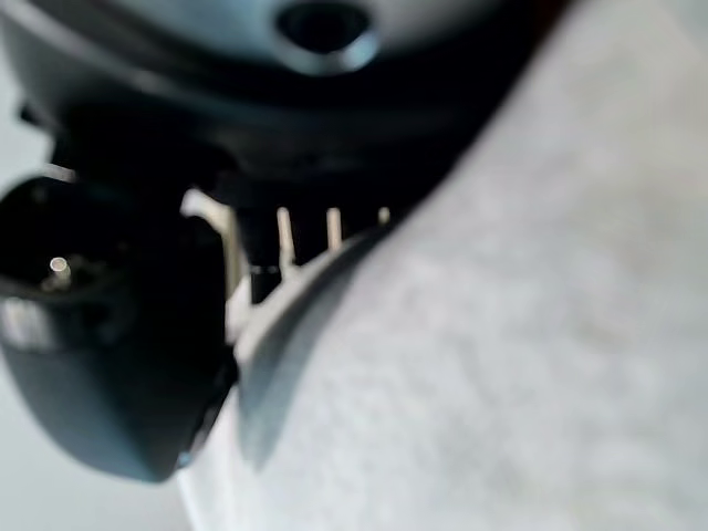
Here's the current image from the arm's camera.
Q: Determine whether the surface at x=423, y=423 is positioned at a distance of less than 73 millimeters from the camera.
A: Yes.
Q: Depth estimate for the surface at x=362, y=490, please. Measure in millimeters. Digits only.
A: 62
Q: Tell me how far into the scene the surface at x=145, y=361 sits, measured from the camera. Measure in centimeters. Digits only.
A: 6.8
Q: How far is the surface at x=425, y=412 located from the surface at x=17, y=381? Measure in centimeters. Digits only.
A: 7.7
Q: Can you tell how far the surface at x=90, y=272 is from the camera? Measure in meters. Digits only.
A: 0.059
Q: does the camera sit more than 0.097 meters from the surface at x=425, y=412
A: No.
